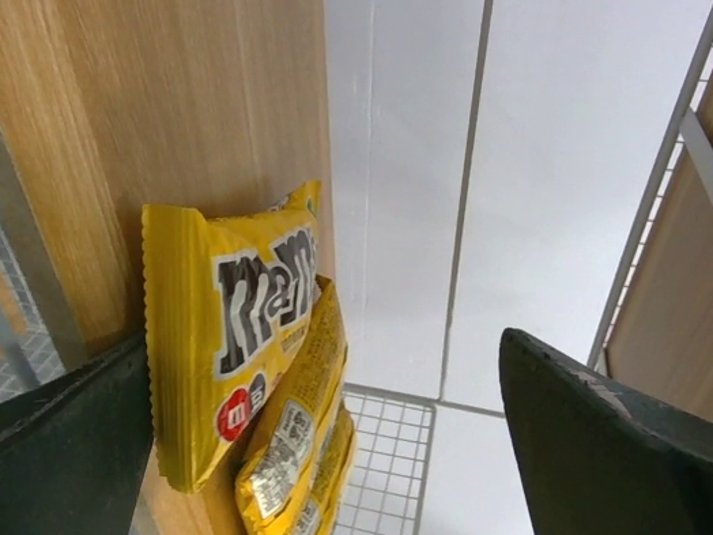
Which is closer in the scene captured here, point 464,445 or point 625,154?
point 625,154

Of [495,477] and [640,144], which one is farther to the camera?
[495,477]

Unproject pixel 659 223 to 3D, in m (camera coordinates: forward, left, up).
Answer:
(0.267, -0.135, 0.019)

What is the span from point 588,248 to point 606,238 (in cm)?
1.5

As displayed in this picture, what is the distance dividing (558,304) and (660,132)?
16.3cm

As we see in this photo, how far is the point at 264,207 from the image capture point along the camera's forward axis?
21.6cm

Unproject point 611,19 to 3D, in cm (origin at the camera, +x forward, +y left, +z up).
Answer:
(38.5, -16.4, 16.0)

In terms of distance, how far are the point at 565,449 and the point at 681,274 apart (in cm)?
15.6

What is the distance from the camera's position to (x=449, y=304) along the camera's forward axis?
1.761 ft

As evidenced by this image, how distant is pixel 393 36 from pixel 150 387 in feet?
1.13

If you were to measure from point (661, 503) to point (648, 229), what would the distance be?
226mm

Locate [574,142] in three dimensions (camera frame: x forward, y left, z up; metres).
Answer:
(0.434, -0.159, 0.091)

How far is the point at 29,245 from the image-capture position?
0.11 m

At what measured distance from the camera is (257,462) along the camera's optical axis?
0.678 ft

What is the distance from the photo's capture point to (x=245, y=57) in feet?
0.60

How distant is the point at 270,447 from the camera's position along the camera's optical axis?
0.695 feet

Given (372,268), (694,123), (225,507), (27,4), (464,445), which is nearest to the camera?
(27,4)

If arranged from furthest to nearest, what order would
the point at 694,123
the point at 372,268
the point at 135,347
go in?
the point at 372,268, the point at 694,123, the point at 135,347

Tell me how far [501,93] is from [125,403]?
1.217 ft

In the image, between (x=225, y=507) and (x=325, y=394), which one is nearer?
(x=225, y=507)

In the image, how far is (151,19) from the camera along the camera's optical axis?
0.13m

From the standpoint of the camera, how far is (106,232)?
0.12 metres

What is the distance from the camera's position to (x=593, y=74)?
0.41 m
